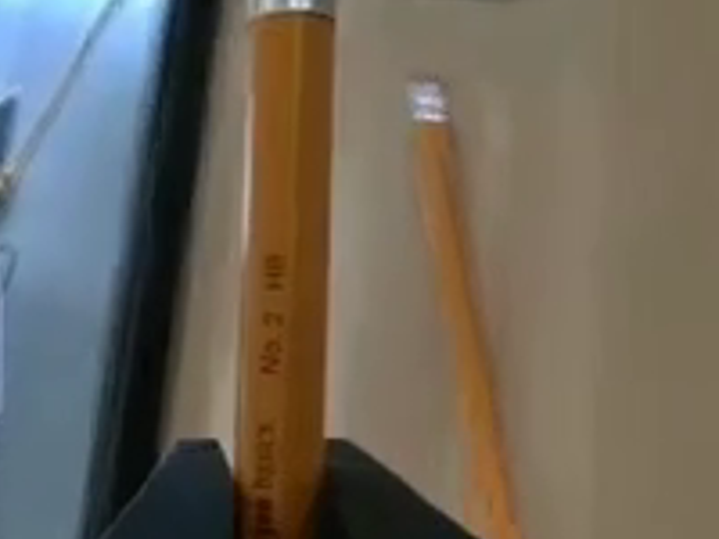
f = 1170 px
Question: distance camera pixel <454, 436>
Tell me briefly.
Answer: About 31.2 centimeters.

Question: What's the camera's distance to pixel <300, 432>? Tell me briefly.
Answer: Its depth is about 9.2 centimeters.

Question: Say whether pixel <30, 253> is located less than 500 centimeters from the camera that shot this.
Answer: Yes.

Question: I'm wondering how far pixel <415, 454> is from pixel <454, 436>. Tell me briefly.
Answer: I'd say 1.6 centimeters.

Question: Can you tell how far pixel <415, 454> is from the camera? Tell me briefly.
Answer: Pixel <415, 454> sits about 32.3 centimeters away.

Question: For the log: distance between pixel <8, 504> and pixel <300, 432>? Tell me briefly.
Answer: 281.2 centimeters

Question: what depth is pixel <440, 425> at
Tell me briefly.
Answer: Its depth is about 31.9 centimeters.

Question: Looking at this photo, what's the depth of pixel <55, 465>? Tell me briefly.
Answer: Approximately 257.3 centimeters.

